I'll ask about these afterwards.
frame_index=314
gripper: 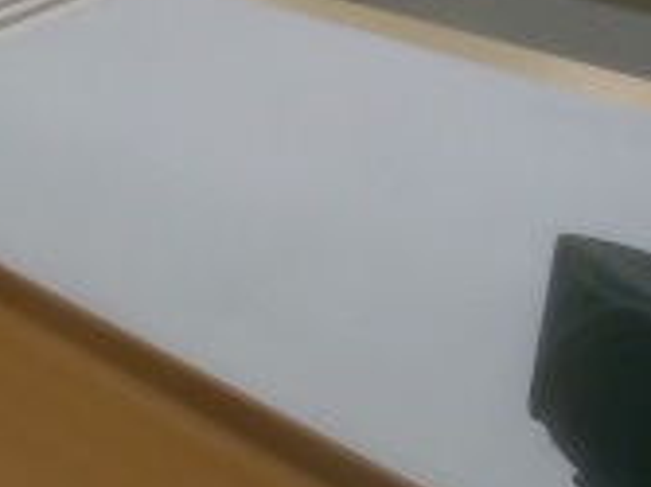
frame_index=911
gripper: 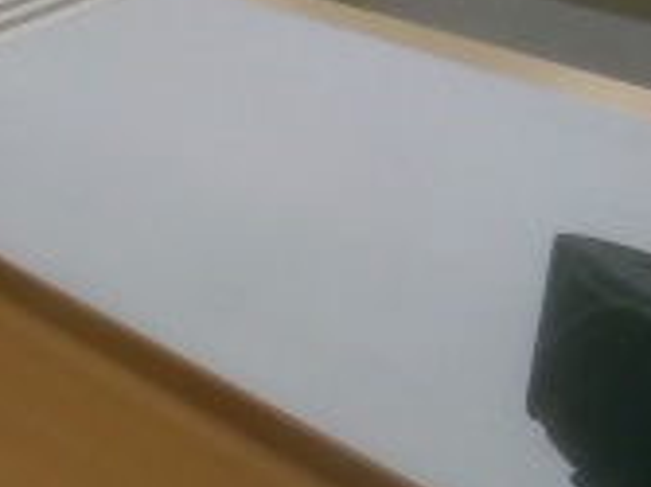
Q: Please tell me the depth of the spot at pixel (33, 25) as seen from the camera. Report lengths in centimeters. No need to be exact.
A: 48
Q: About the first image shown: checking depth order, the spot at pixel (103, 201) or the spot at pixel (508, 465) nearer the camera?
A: spot at pixel (508, 465)
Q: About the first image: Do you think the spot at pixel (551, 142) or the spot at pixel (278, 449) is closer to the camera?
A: spot at pixel (278, 449)
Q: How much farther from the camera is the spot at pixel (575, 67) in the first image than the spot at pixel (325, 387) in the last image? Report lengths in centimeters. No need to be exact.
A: 29
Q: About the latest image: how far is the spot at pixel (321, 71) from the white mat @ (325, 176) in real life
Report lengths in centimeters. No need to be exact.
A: 11
